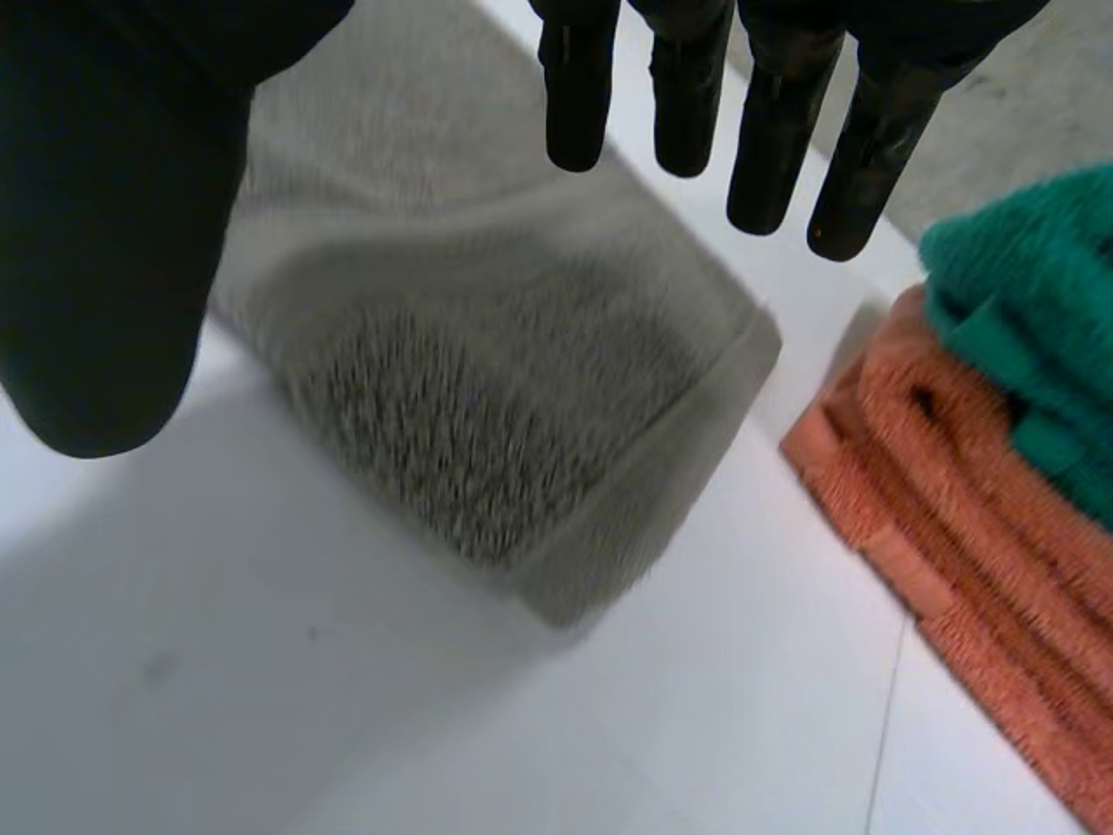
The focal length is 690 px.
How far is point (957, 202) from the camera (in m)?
0.532
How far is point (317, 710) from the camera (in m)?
0.116
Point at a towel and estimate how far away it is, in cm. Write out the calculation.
Location: (901, 451)
Opposite edges: (922, 629), (1076, 512)
Size in the image = sqrt((1076 - 922)^2 + (629 - 512)^2) = 193 px
Real size ≈ 5.9 cm
Depth = focal length * real size / size in the image = 690 * 5.9 / 193 = 21.1 cm
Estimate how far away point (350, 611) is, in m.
0.128
